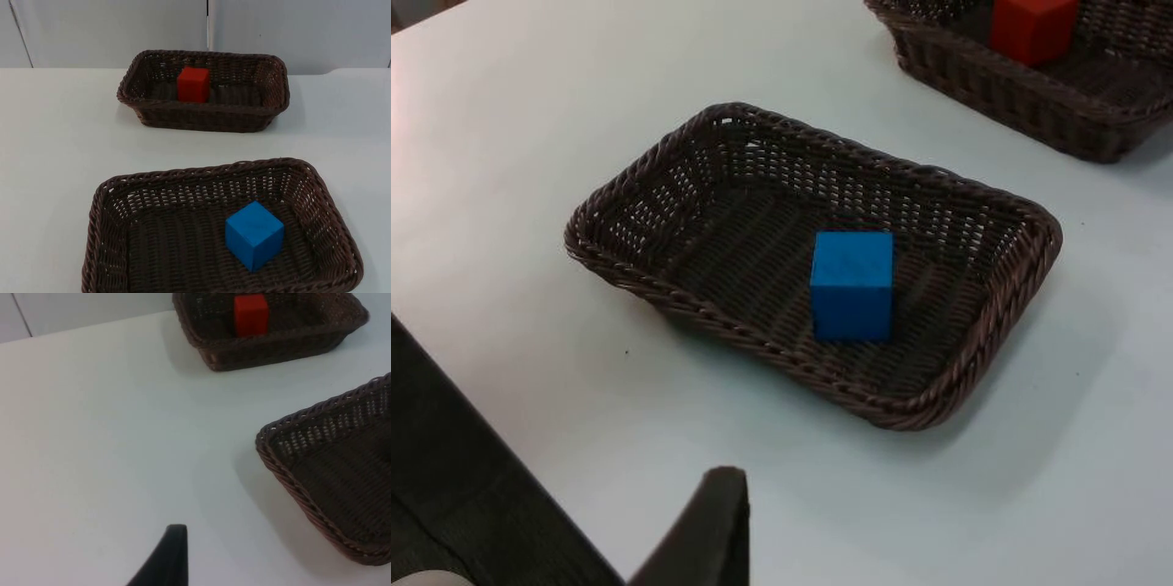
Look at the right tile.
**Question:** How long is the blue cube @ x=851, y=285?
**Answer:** It's 6.9 cm long.

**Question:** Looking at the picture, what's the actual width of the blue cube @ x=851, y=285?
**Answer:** Maybe 4.8 cm.

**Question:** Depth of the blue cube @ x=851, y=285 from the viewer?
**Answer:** That's 44.3 cm.

